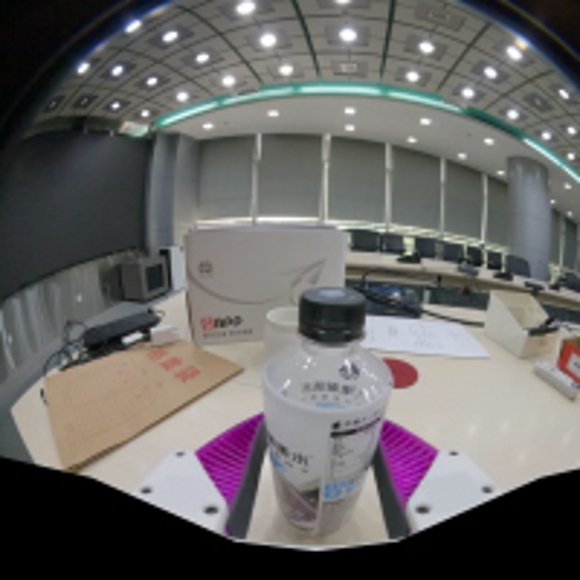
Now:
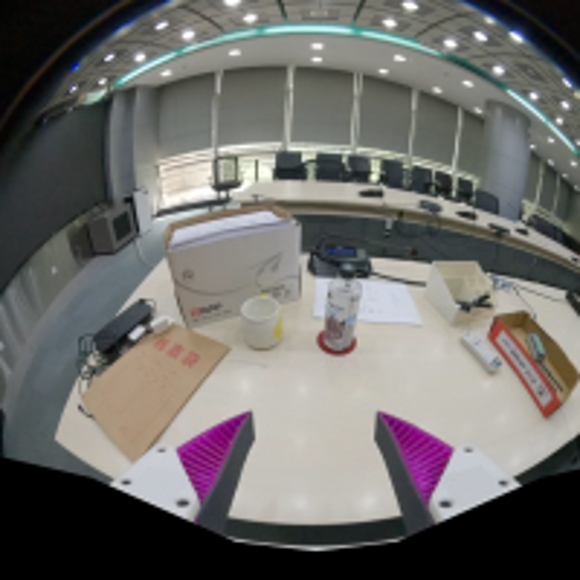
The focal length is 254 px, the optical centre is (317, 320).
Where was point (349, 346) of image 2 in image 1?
[412, 379]
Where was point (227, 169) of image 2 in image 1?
hidden
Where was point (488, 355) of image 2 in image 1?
[566, 380]
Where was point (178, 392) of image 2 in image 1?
[155, 407]
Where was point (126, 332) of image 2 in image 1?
[120, 334]
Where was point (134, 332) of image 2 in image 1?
[130, 336]
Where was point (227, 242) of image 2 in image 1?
[259, 234]
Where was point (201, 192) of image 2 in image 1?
hidden
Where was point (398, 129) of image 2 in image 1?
[429, 203]
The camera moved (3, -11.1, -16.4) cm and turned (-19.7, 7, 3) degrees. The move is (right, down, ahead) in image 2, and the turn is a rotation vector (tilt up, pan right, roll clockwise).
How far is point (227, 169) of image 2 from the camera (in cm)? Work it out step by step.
Match in image 1: hidden, so can't triangulate
Estimated depth ~ 393.6 cm
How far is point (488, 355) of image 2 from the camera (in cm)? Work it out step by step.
Match in image 1: (566, 380)
Lens distortion: too large to triangulate
Estimated depth ~ 53.8 cm
